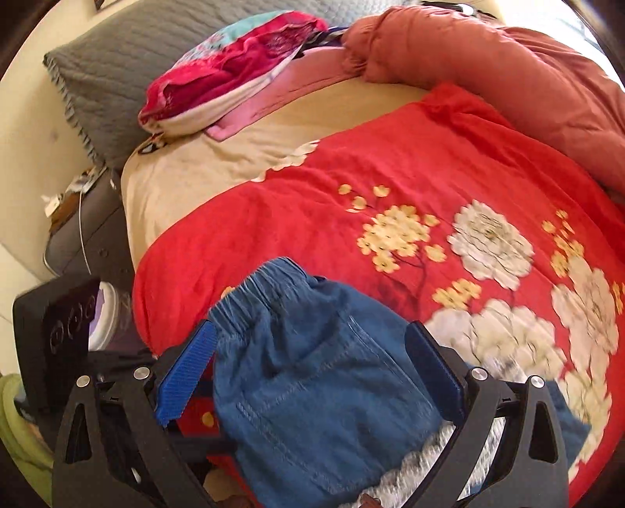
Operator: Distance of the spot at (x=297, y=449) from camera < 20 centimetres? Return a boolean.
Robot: True
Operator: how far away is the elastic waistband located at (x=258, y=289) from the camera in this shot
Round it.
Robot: Roughly 16 centimetres.
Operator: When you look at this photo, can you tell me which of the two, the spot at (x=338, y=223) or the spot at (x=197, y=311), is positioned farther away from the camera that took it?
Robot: The spot at (x=338, y=223), by depth.
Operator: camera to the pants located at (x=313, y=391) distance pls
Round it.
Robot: Maybe 15 centimetres.
